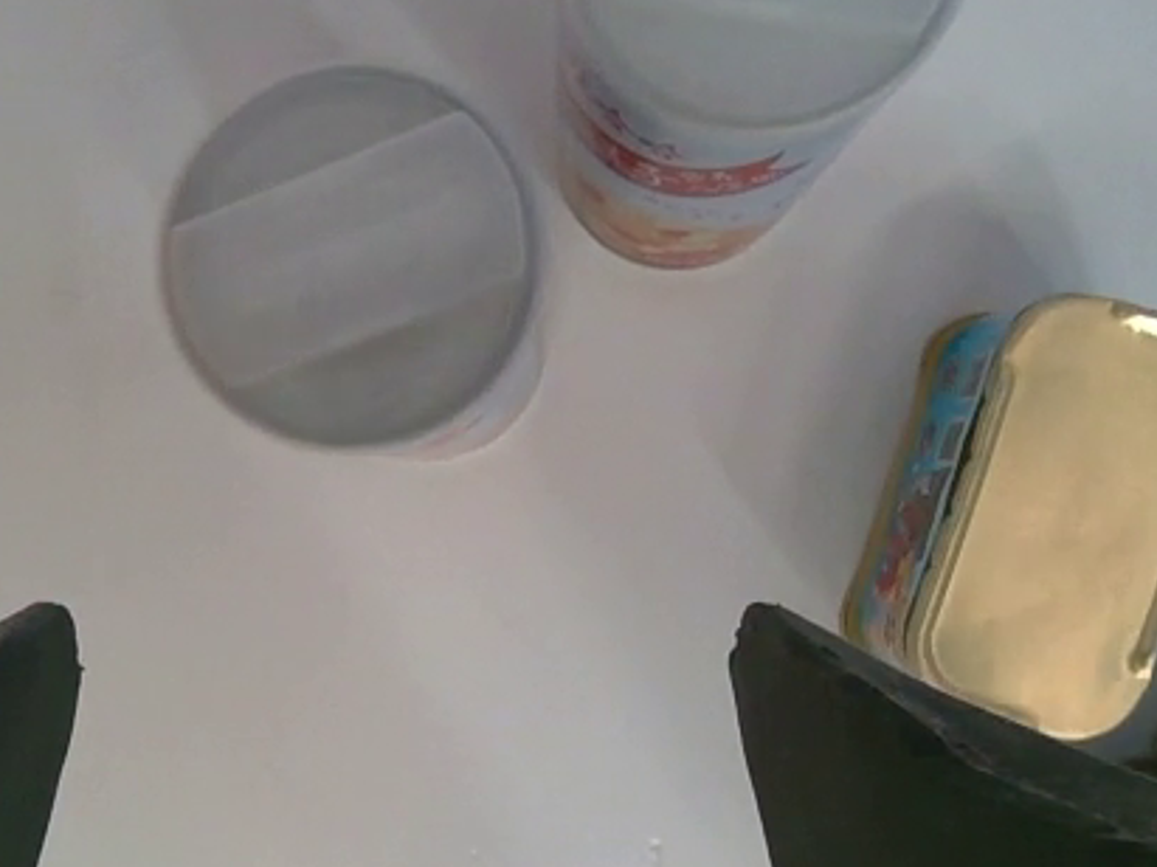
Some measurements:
As for the short white-red can at (767,23) and the flat gold-blue tin at (1071,516), the farther away is the flat gold-blue tin.
The estimated depth of the grey-lidded can at (344,251) from the camera is 183 mm.
A gripper closing on the grey-lidded can at (344,251) needs an opening of about 64 mm.
